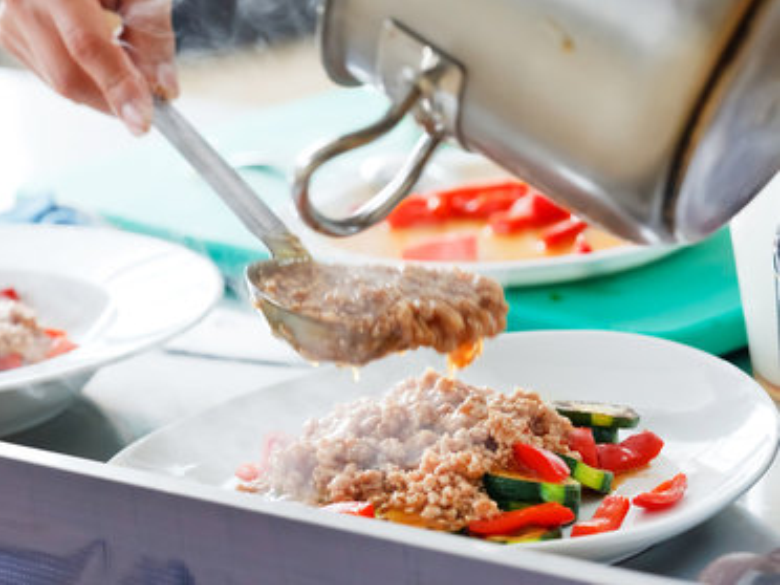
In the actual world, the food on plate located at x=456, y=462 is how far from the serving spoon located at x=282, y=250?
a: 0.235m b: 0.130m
b
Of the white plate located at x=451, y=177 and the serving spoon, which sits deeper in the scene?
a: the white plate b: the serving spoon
a
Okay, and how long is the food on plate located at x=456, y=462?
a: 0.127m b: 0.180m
b
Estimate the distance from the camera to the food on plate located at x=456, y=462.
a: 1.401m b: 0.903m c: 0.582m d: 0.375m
b
